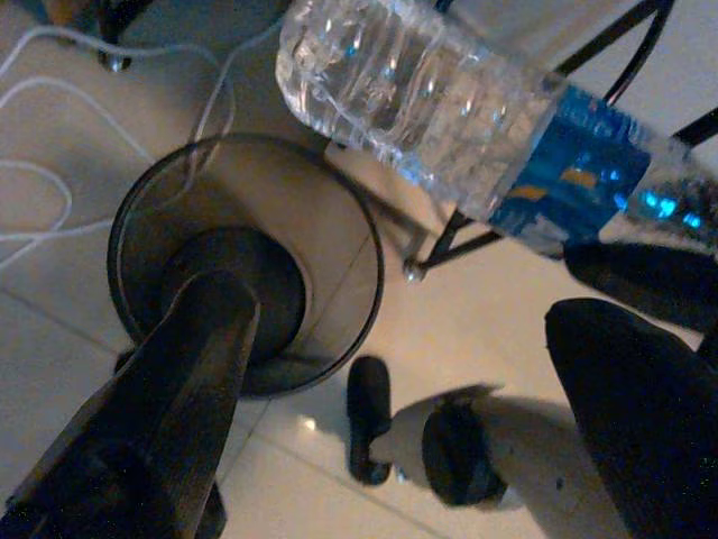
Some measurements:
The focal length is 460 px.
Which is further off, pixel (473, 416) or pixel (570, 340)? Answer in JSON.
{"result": "pixel (473, 416)"}
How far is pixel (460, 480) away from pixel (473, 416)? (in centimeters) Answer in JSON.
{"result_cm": 4.4}
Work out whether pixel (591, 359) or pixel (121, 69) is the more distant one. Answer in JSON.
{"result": "pixel (121, 69)"}
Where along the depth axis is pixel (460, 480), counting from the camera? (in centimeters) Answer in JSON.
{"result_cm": 31.5}
